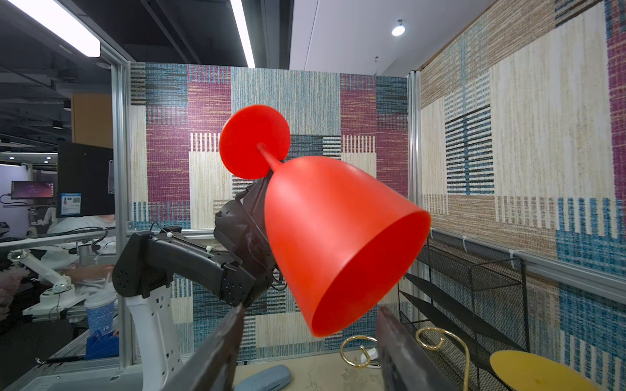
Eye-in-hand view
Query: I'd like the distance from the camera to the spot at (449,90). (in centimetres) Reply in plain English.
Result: The camera sees the spot at (449,90) at a depth of 68.4 cm.
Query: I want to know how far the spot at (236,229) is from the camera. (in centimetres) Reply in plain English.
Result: In camera coordinates, the spot at (236,229) has a depth of 36.3 cm.
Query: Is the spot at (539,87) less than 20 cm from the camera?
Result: no
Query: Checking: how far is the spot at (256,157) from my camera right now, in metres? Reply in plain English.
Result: The distance from the camera to the spot at (256,157) is 0.236 m.
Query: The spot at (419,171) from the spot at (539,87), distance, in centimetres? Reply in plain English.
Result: From the spot at (419,171) to the spot at (539,87) it is 42.1 cm.
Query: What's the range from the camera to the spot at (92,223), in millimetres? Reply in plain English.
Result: The spot at (92,223) sits 829 mm from the camera.
